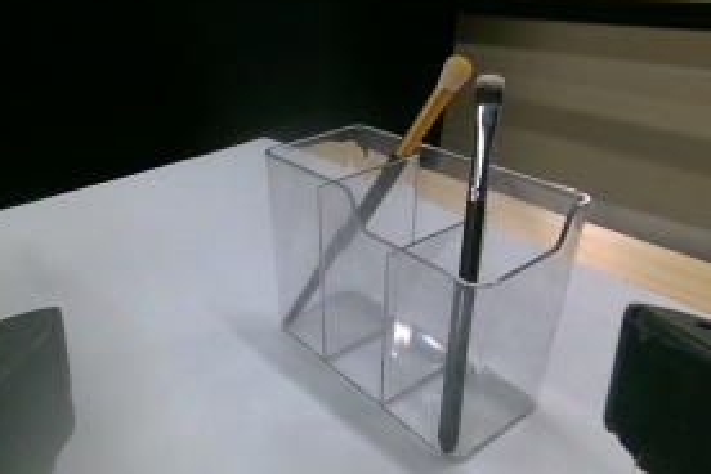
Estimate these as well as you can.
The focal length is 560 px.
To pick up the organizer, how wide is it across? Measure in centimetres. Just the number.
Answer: 12.9
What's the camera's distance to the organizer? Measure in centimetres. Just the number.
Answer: 20.3
